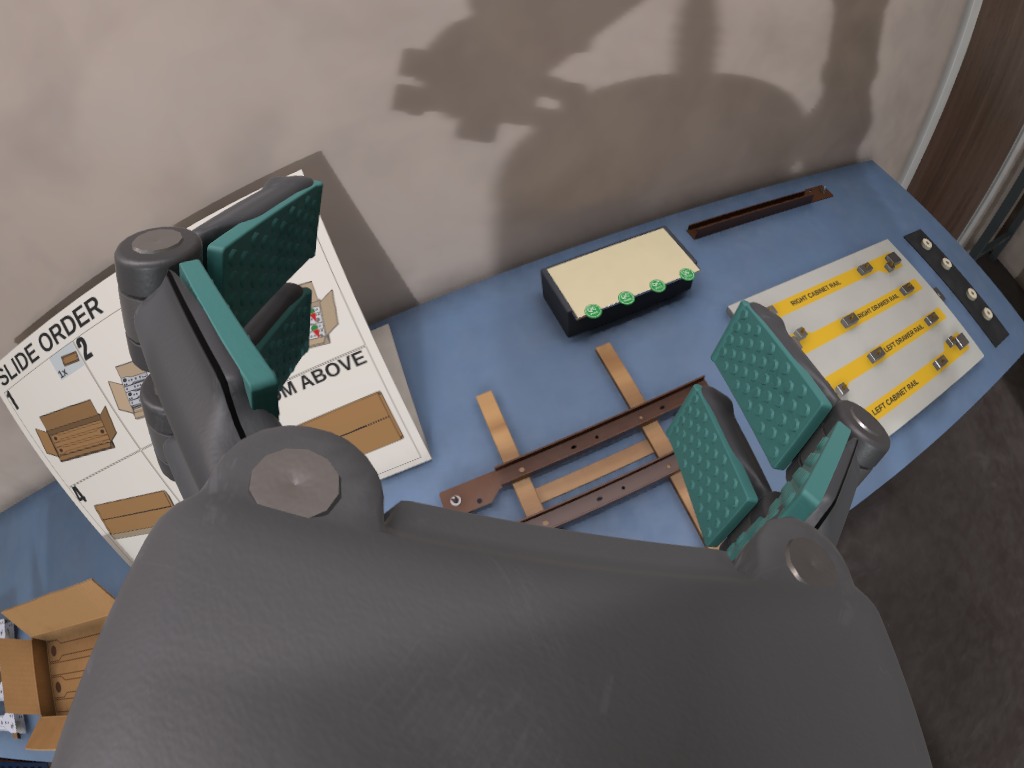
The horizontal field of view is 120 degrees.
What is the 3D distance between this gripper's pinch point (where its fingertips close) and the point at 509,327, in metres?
0.436

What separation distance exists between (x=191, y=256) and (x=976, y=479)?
1903mm

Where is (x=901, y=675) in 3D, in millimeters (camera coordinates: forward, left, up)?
(34, -42, -32)

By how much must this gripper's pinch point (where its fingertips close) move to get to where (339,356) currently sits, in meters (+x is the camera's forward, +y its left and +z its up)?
(0.285, 0.155, 0.007)

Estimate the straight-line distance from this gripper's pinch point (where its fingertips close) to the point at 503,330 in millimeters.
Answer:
435

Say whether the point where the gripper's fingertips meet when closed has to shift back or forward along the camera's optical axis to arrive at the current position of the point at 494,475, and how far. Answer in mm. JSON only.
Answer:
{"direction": "forward", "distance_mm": 336}

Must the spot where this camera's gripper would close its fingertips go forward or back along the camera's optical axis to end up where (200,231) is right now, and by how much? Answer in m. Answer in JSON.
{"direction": "back", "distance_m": 0.057}

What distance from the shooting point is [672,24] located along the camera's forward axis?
1.261ft

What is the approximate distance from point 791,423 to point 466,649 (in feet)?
0.298

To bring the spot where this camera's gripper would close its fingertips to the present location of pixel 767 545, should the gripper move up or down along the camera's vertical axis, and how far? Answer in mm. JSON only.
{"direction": "down", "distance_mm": 35}

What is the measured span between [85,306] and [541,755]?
0.497m

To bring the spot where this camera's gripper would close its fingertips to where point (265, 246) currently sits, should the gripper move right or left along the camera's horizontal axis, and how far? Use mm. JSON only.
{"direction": "left", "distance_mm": 49}

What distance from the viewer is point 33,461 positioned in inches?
19.10

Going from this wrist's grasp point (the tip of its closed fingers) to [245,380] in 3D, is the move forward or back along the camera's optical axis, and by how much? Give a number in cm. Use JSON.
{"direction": "back", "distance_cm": 8.0}

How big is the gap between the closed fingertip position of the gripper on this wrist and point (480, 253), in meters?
0.463

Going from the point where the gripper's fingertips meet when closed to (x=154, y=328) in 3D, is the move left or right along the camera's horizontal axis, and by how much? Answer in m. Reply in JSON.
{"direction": "left", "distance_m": 0.053}

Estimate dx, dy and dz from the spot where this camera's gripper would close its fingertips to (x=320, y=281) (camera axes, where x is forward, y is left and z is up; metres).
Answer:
(0.252, 0.162, 0.069)

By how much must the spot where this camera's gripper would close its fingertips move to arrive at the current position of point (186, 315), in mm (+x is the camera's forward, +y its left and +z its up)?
(-74, 45, -8)

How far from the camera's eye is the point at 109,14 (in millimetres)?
194

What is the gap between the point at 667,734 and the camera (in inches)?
1.07
